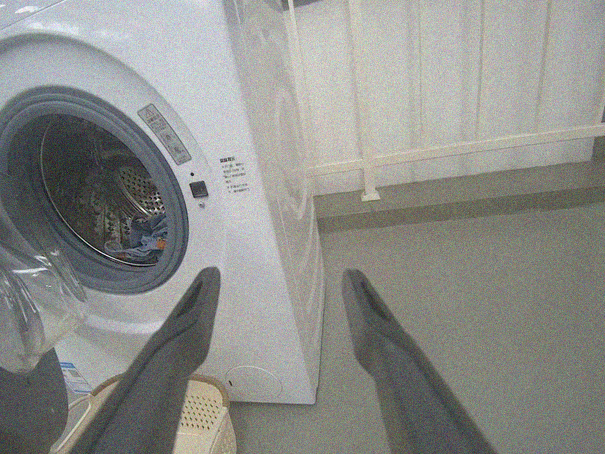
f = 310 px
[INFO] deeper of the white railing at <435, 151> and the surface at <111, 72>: the white railing at <435, 151>
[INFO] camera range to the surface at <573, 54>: 115 centimetres
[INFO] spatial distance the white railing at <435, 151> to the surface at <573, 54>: 52 centimetres
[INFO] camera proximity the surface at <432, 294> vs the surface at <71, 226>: the surface at <71, 226>
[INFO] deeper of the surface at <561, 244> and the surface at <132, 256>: the surface at <561, 244>
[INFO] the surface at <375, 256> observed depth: 108 centimetres
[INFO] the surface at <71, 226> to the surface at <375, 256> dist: 88 centimetres
